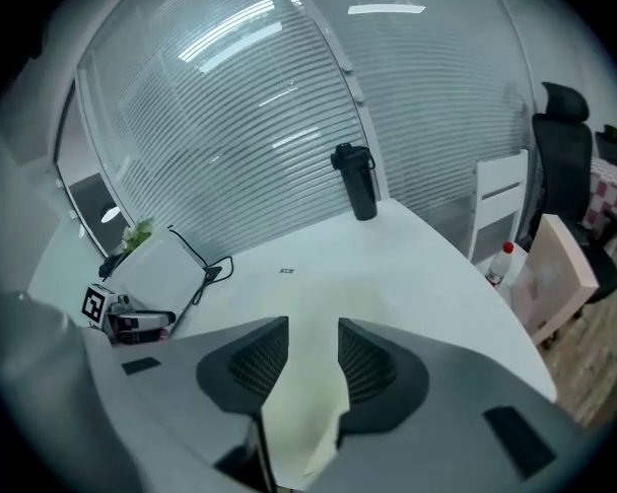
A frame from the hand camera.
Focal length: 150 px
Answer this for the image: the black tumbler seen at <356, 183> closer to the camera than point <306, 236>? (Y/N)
Y

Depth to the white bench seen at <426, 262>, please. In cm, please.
23.5 cm

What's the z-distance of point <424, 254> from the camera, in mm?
250 mm

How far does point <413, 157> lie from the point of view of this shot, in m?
0.403 m

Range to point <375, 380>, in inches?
2.4 in

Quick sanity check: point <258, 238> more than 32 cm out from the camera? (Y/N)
Y

